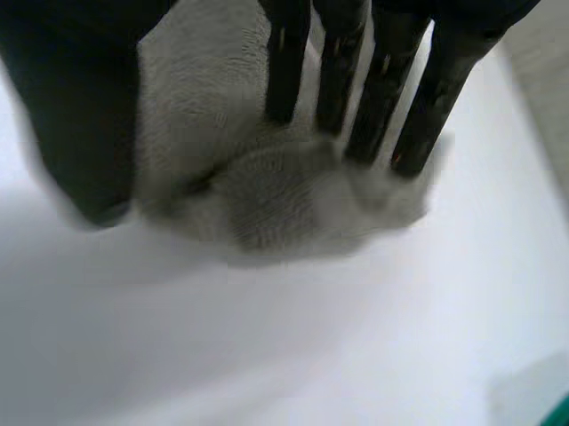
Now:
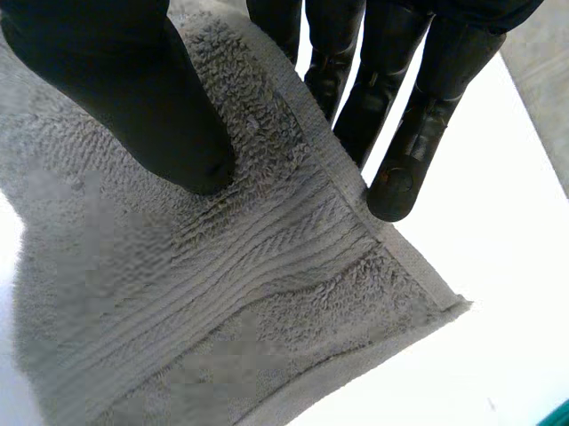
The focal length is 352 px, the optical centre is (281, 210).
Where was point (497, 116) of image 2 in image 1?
[497, 96]
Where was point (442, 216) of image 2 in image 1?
[447, 194]
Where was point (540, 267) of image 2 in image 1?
[537, 256]
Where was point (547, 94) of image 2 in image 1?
[546, 77]
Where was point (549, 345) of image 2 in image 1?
[548, 338]
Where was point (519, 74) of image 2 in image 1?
[518, 55]
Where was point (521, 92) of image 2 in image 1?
[519, 75]
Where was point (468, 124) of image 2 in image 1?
[471, 100]
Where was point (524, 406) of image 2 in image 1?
[527, 404]
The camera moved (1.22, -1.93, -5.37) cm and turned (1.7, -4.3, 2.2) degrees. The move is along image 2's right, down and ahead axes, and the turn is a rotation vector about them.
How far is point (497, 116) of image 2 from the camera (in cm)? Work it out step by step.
In image 1: (497, 96)
Lens distortion: small
With the camera's turn undone = (497, 96) rotated by (-1.7, 4.3, -2.2) degrees = (528, 93)
Shift in x = 528 - 497 = 31 px
Pixels from centre = 528 - 281 = 247 px
Depth = (focal length * move right - pixels from centre * move ahead) / shift = (352 * 1.22 - 247 * (-5.37)) / 31 = (429.44 - (-1326.39)) / 31 = 1755.83 / 31 = 56.6 cm
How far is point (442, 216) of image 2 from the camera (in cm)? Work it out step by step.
In image 1: (447, 194)
Lens distortion: small
With the camera's turn undone = (447, 194) rotated by (-1.7, 4.3, -2.2) degrees = (480, 197)
Shift in x = 480 - 442 = 38 px
Pixels from centre = 480 - 281 = 199 px
Depth = (focal length * move right - pixels from centre * move ahead) / shift = (352 * 1.22 - 199 * (-5.37)) / 38 = (429.44 - (-1068.63)) / 38 = 1498.07 / 38 = 39.4 cm
